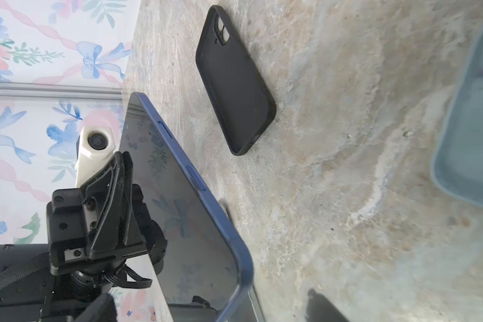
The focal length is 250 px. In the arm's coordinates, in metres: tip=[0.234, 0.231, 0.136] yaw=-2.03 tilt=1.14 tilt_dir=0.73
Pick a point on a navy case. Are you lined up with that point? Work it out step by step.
Navy case: pixel (239, 249)
Going straight down, the gripper lands at: (233, 300)
Gap right in the image ≈ 0.001 m
Gap up in the image ≈ 0.019 m
Image right, in the arm's axes = (cos(yaw), sin(yaw)) = (cos(-2.03), sin(-2.03)) = (-0.443, -0.896)
Image up, in the arm's axes = (-sin(yaw), cos(yaw)) = (0.896, -0.443)
Move = gap right · image right + gap up · image up = 0.001 · (-0.443, -0.896) + 0.019 · (0.896, -0.443) = (0.017, -0.009) m
Goal = tip + move = (0.234, 0.231) + (0.017, -0.009) = (0.251, 0.222) m
Distance to move = √(0.017² + (-0.009)²) = 0.019 m
Lined up (within 0.02 m)? 0.019 < 0.02, so yes
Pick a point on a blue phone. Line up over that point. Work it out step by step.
Blue phone: pixel (206, 272)
Going straight down, the gripper lands at: (233, 300)
Gap right in the image ≈ -0.021 m
Gap up in the image ≈ 0.001 m
Image right, in the arm's axes = (cos(yaw), sin(yaw)) = (cos(-2.03), sin(-2.03)) = (-0.443, -0.896)
Image up, in the arm's axes = (-sin(yaw), cos(yaw)) = (0.896, -0.443)
Move = gap right · image right + gap up · image up = -0.021 · (-0.443, -0.896) + 0.001 · (0.896, -0.443) = (0.010, 0.018) m
Goal = tip + move = (0.234, 0.231) + (0.010, 0.018) = (0.244, 0.249) m
Distance to move = √(0.010² + 0.018²) = 0.021 m
Already lined up (within 0.02 m)? 0.021 ≥ 0.02, so no
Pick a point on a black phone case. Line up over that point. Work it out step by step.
Black phone case: pixel (241, 100)
Going straight down, the gripper lands at: (233, 300)
Gap right in the image ≈ -0.146 m (measured in the arm's xy plane; from this camera angle, the point appears right of the landing spot)
Gap up in the image ≈ 0.094 m
Image right, in the arm's axes = (cos(yaw), sin(yaw)) = (cos(-2.03), sin(-2.03)) = (-0.443, -0.896)
Image up, in the arm's axes = (-sin(yaw), cos(yaw)) = (0.896, -0.443)
Move = gap right · image right + gap up · image up = -0.146 · (-0.443, -0.896) + 0.094 · (0.896, -0.443) = (0.149, 0.089) m
Goal = tip + move = (0.234, 0.231) + (0.149, 0.089) = (0.383, 0.320) m
Distance to move = √(0.149² + 0.089²) = 0.174 m
Already lined up (within 0.02 m)? 0.174 ≥ 0.02, so no
